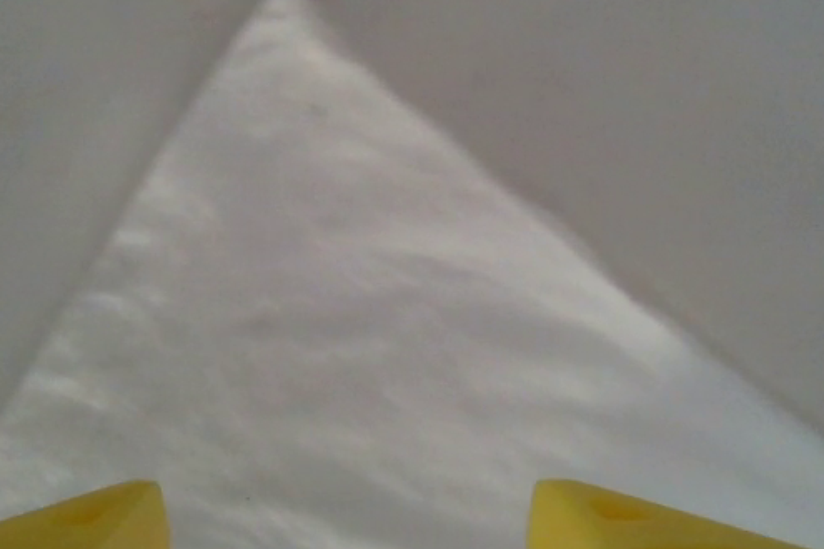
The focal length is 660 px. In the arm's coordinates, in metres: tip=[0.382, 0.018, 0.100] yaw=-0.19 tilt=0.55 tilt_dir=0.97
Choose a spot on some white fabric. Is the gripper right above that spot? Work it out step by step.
White fabric: pixel (327, 336)
Going straight down, the gripper lands at: (276, 419)
Error right in the image ~ 0.013 m
Error up in the image ~ 0.022 m
Image right, in the arm's axes = (cos(yaw), sin(yaw)) = (cos(-0.19), sin(-0.19)) = (0.982, -0.189)
Image up, in the arm's axes = (-sin(yaw), cos(yaw)) = (0.189, 0.982)
Move = error right * image right + error up * image up = 0.013 * (0.982, -0.189) + 0.022 * (0.189, 0.982) = (0.017, 0.019) m
Goal = tip + move = (0.382, 0.018) + (0.017, 0.019) = (0.399, 0.037) m
Distance to move = sqrt(0.017**2 + 0.019**2) = 0.025 m
Lined up (within 0.02 m)? 0.025 >= 0.02, so no
